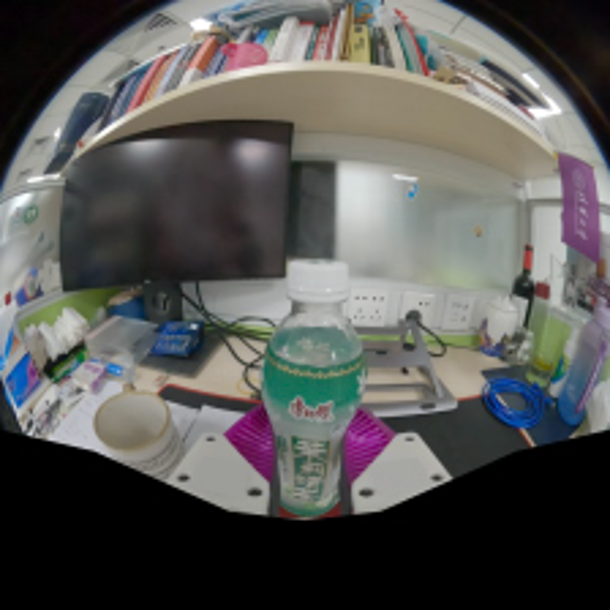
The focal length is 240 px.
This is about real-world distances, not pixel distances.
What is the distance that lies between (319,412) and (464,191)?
59.5cm

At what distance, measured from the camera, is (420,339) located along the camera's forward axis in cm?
41.6

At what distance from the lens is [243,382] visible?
37.3 centimetres

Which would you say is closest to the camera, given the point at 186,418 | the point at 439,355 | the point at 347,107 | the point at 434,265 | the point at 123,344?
the point at 186,418

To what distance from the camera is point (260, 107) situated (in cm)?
29.8

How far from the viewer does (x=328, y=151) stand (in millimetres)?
433

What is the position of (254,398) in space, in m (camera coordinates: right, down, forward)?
(-0.077, 0.142, 0.332)

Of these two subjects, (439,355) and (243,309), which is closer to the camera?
(439,355)

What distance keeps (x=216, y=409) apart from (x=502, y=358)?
60.5 cm

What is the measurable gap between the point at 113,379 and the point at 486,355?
790 mm

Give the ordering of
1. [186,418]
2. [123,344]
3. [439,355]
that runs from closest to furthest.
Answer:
1. [186,418]
2. [123,344]
3. [439,355]

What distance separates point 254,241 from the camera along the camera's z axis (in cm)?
42.3

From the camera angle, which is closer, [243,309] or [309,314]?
[309,314]

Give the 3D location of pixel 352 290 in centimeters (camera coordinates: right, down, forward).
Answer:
(9.9, -3.0, 49.7)

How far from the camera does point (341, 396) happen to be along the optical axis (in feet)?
0.32

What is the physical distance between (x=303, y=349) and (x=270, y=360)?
1.8 centimetres

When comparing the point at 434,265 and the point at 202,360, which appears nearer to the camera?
the point at 202,360

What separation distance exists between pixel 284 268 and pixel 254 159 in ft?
0.72

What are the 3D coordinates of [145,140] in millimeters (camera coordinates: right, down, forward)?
(-314, -322, 292)

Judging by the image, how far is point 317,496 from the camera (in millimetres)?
124

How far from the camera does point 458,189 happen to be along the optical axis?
431 mm

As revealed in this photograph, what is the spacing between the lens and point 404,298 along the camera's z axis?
49.0cm

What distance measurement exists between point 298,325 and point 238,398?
27.7cm
